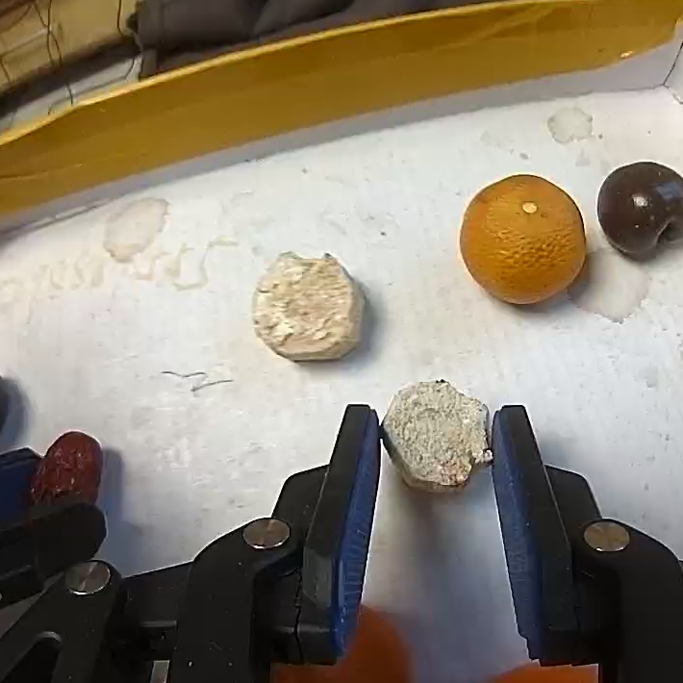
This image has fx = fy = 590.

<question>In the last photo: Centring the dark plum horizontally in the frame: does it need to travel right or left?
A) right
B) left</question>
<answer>B) left</answer>
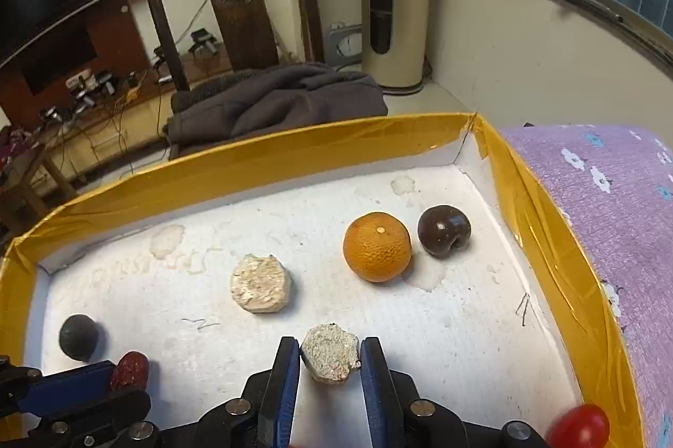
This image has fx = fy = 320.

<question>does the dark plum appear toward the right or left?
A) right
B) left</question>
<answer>A) right</answer>
